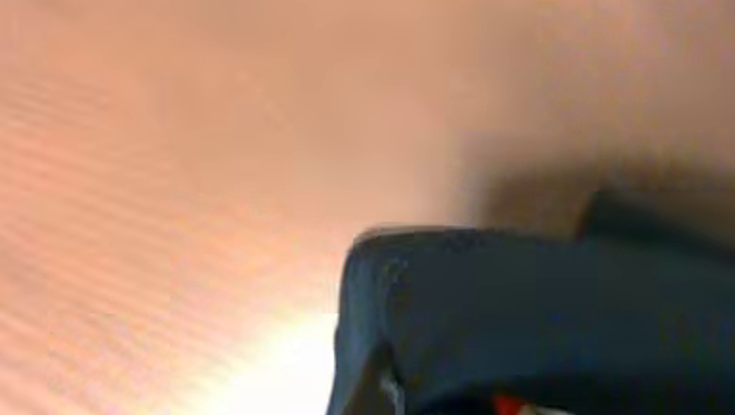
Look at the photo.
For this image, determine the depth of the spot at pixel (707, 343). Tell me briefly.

Approximately 122 millimetres.

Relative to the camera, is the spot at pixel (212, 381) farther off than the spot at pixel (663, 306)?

Yes.

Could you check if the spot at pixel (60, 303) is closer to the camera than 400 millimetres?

Yes.

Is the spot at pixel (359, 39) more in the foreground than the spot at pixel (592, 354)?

No.

